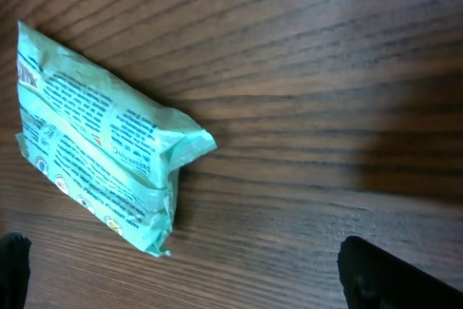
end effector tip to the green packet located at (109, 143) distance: 5.9 centimeters
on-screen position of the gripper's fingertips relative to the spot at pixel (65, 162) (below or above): below
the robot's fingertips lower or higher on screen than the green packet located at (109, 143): lower
